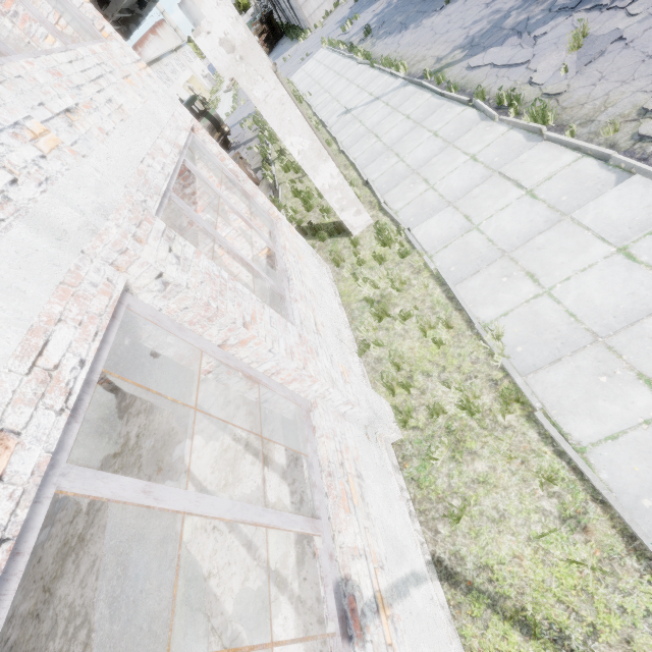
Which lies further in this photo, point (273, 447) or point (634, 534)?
point (273, 447)

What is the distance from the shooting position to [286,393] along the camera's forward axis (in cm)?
341

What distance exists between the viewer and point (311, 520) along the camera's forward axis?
104 inches

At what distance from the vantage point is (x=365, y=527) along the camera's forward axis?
3035 mm

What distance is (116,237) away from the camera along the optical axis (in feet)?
6.86

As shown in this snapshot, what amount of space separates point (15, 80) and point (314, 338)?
3655 millimetres

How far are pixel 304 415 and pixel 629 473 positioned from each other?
10.9ft

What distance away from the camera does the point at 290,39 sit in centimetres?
3381

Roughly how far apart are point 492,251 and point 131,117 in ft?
18.1

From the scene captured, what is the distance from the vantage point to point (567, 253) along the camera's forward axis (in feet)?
15.8

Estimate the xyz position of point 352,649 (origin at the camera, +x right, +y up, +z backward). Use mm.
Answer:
(186, -2234, -2252)

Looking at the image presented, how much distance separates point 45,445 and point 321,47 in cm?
3006

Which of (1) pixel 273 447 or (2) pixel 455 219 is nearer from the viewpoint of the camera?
(1) pixel 273 447

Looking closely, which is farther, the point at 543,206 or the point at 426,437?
the point at 543,206

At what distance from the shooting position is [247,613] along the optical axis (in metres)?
3.56

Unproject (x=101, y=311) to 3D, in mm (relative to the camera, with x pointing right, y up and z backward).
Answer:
(-1335, 88, -1938)

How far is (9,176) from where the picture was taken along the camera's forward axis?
1.75 metres

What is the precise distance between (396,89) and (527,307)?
10.6 metres

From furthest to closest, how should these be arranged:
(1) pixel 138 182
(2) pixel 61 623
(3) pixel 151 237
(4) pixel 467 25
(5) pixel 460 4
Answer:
(5) pixel 460 4
(4) pixel 467 25
(2) pixel 61 623
(1) pixel 138 182
(3) pixel 151 237

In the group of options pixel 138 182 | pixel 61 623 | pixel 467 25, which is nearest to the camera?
pixel 138 182

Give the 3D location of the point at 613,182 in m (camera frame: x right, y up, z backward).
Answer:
(4.39, 2.19, -4.98)

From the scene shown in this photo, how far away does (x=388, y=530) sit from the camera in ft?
11.1

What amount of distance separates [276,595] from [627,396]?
437 cm
